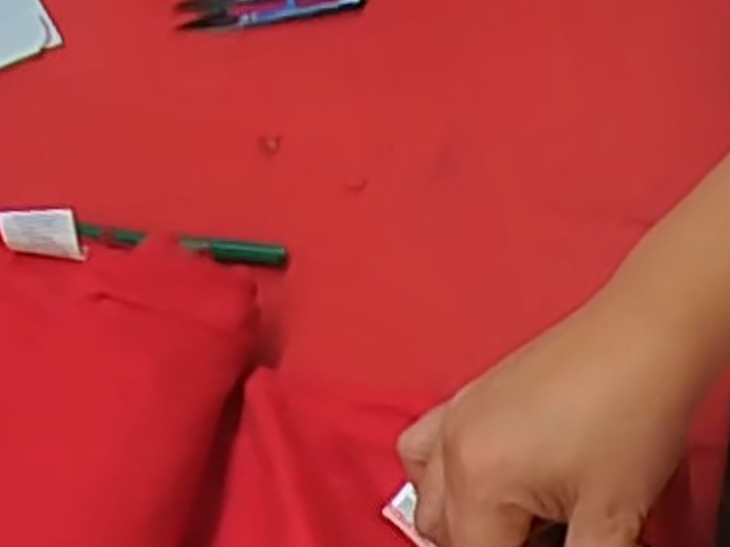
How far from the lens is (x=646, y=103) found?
618mm

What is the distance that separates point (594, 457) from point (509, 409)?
0.114 feet

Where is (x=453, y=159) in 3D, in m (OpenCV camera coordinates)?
(0.046, -0.058, 0.599)

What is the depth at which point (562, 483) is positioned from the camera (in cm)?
40.8

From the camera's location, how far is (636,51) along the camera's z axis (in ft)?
2.082

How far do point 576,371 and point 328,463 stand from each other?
5.49 inches

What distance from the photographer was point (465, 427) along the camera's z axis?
0.423 metres

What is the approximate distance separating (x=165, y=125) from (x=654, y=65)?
0.264 m

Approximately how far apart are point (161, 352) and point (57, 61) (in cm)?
21.6

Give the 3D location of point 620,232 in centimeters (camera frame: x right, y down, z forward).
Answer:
(13.1, -2.1, 59.1)

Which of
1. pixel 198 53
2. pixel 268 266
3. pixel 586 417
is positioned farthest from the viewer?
pixel 198 53

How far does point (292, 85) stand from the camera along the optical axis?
2.064 feet

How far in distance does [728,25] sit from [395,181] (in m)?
0.215

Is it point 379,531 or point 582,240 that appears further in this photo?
point 582,240

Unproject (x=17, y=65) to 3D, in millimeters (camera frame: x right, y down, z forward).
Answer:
(-183, -110, 642)

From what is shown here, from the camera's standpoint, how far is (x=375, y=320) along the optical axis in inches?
22.19

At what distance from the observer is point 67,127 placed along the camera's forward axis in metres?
0.620

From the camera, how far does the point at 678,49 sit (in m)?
0.638

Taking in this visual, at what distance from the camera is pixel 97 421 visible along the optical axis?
47.9 cm

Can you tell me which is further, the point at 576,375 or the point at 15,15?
the point at 15,15

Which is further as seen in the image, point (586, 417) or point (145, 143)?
point (145, 143)

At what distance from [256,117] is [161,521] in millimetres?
234

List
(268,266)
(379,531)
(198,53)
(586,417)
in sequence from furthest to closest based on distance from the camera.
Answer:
(198,53), (268,266), (379,531), (586,417)
